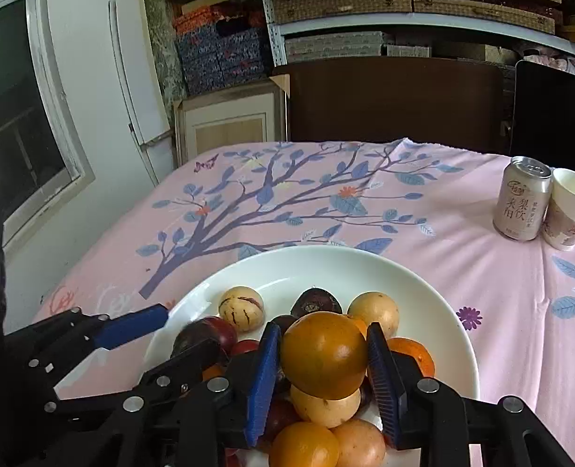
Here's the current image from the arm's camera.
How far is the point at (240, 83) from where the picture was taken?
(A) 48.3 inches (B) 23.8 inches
(A) 48.3 inches
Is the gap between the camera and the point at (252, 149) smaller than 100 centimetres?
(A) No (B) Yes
(B) Yes
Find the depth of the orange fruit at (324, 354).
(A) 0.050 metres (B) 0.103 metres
(B) 0.103 metres
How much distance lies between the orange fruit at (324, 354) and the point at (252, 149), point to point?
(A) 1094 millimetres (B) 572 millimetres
(B) 572 millimetres
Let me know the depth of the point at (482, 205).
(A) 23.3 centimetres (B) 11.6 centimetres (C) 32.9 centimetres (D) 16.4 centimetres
(C) 32.9 centimetres
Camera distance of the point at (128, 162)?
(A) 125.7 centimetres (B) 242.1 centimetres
(A) 125.7 centimetres
